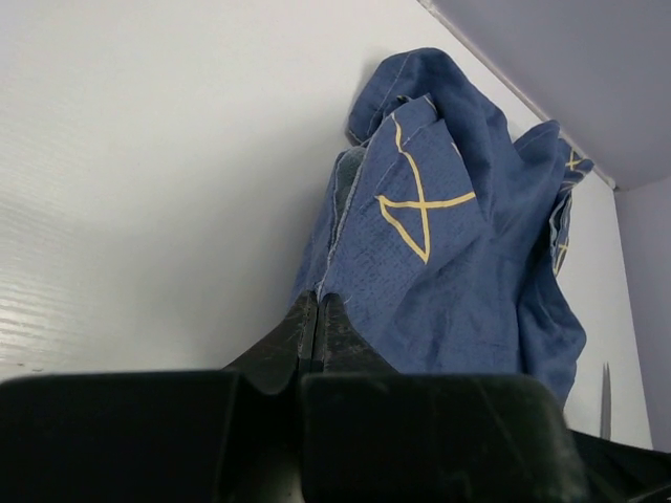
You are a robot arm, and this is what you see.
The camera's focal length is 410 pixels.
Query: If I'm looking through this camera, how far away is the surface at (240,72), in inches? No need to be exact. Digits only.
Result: 11
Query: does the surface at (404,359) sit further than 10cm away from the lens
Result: Yes.
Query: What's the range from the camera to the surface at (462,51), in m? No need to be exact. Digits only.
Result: 0.53
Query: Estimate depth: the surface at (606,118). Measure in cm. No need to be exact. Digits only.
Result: 64
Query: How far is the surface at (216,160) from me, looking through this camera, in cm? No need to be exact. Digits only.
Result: 25
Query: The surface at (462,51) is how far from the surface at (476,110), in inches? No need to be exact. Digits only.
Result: 10
